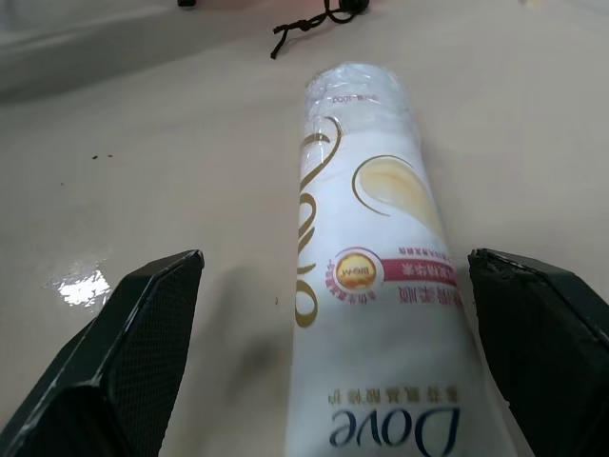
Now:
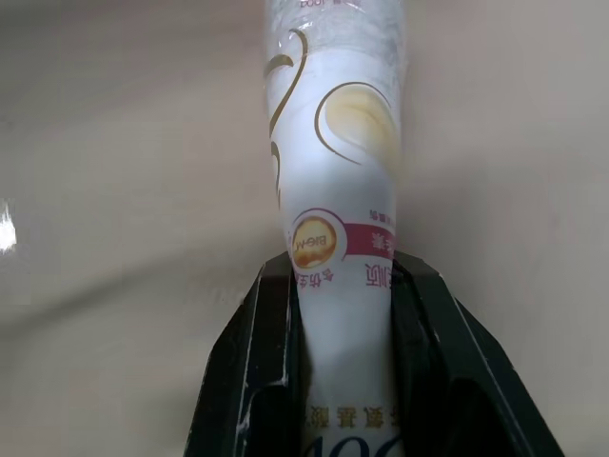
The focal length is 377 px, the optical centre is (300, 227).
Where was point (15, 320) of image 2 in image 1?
[107, 297]
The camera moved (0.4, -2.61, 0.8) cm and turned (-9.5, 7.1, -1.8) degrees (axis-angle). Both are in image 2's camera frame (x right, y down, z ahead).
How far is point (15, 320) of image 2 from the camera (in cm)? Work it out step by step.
Same point in image 1: (107, 297)
Lens distortion: small
Corrected for the turn = (107, 297) rotated by (9.5, -7.1, 1.8) degrees = (46, 229)
Shift in y = 229 − 320 = -91 px
Pixels from centre = 229 − 227 = 2 px
Depth = (focal length × move down − pixels from centre × move ahead) ÷ shift = (377 × (-2.61) − 2 × 0.8) ÷ (-91) = (-983.97 − 1.6) ÷ (-91) = -985.57 ÷ (-91) = 10.8 cm
